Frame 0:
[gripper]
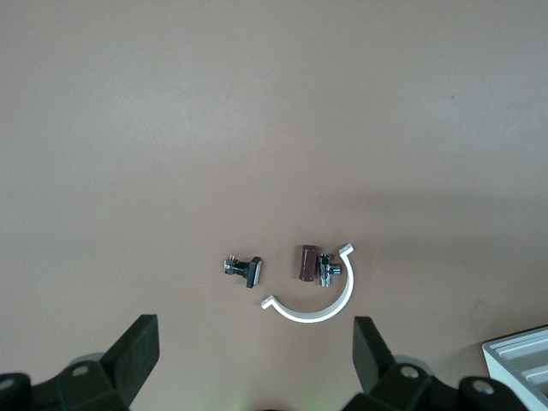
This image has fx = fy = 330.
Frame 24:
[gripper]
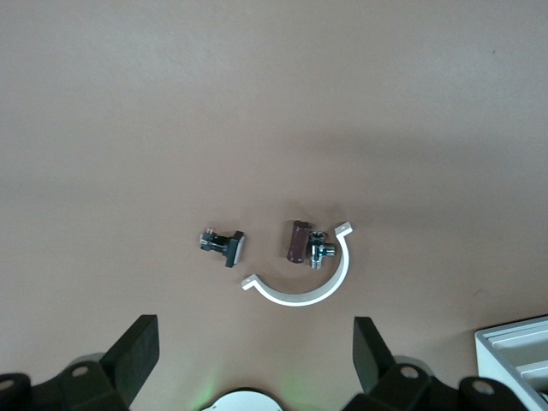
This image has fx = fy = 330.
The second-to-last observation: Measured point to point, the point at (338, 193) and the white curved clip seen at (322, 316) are 22.9 cm apart.
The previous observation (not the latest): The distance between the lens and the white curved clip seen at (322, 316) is 61.2 cm.
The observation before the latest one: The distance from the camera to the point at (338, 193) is 59.0 cm.
